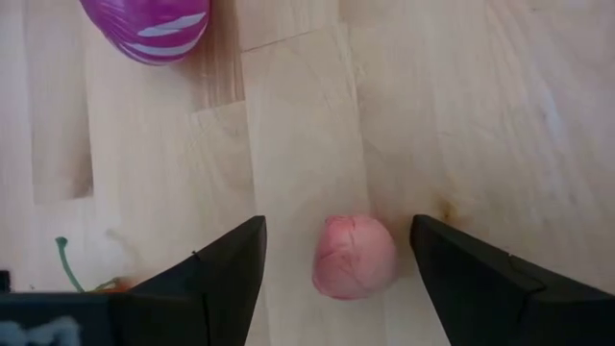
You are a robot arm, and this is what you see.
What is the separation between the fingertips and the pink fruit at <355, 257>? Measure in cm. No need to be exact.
2
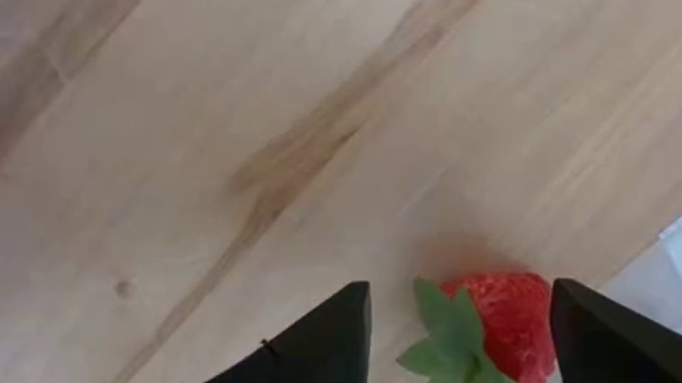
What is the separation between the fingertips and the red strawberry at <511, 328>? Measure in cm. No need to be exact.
3
